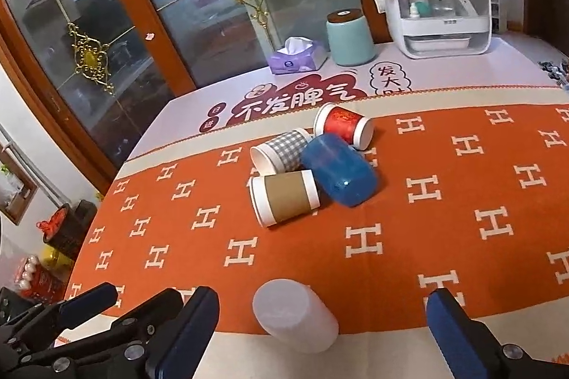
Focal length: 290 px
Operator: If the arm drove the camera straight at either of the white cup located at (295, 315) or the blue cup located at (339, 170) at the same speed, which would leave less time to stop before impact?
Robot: the white cup
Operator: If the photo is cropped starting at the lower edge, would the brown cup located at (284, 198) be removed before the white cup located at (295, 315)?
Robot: no
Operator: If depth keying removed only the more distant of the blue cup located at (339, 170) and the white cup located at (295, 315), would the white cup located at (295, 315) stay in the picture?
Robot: yes
